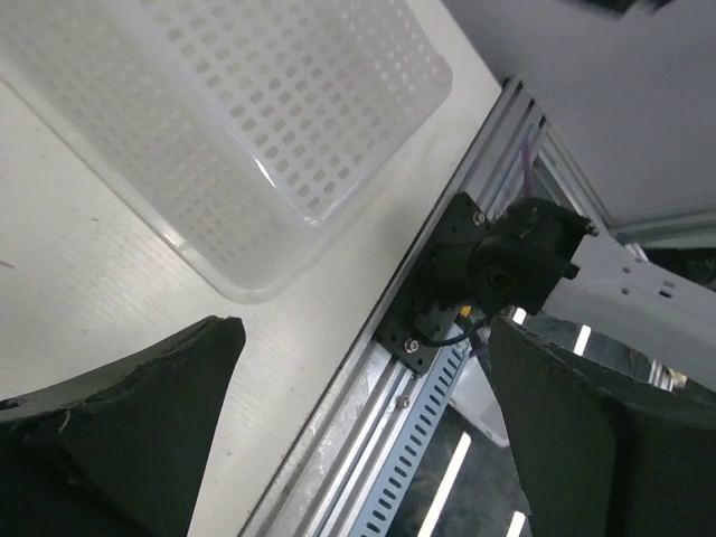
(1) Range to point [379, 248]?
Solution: Roughly 16.3 inches from the viewpoint.
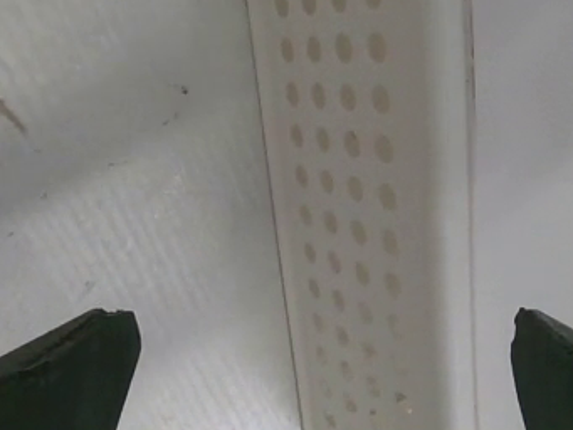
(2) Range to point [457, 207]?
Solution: Roughly 7.3 inches from the viewpoint.
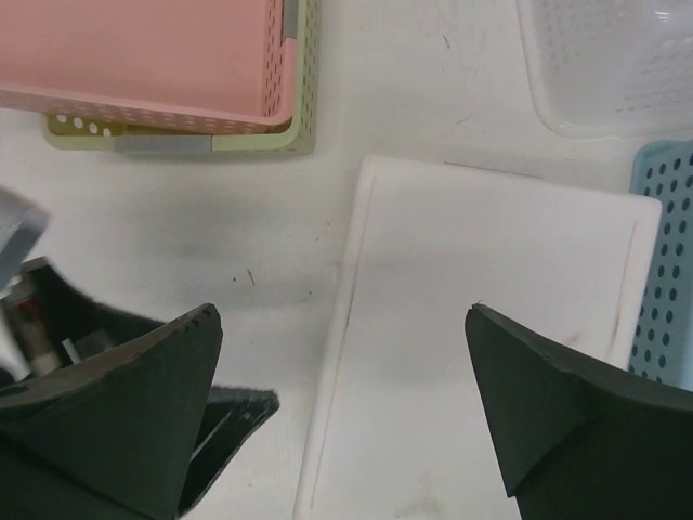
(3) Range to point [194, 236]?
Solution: Roughly 15.4 inches from the viewpoint.
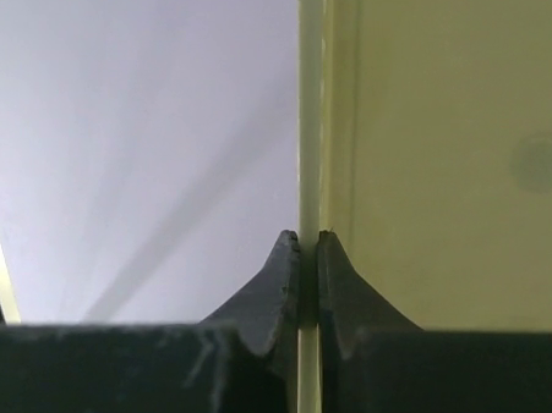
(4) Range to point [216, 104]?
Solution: Roughly 30.3 inches from the viewpoint.
